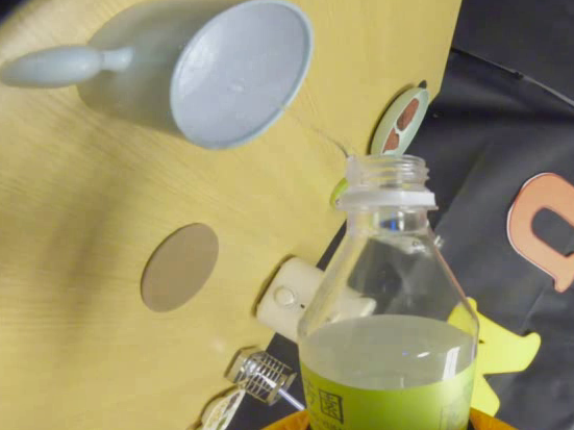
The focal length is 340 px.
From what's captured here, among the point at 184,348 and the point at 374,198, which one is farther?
the point at 184,348

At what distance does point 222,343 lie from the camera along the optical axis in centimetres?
59.6

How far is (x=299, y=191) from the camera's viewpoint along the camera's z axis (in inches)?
22.37

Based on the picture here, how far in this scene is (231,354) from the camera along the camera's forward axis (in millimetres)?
661

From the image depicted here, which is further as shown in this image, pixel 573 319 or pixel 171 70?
pixel 573 319

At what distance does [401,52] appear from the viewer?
53.2 centimetres

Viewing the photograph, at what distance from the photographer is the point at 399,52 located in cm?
52.9

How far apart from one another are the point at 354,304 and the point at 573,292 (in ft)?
3.058

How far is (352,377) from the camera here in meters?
0.085

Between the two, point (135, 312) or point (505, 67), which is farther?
point (505, 67)

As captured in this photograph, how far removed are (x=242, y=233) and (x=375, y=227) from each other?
38.4 cm

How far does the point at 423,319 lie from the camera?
8.8 centimetres

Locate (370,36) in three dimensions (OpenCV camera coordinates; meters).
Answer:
(0.091, -0.307, 0.418)

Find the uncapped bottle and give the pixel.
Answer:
(385, 384)

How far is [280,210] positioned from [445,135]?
1.775ft

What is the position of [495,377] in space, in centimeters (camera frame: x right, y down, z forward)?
(52.6, 48.4, 65.1)

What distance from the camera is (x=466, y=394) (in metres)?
0.082

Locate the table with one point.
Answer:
(31,311)

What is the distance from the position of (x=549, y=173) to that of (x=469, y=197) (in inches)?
10.66
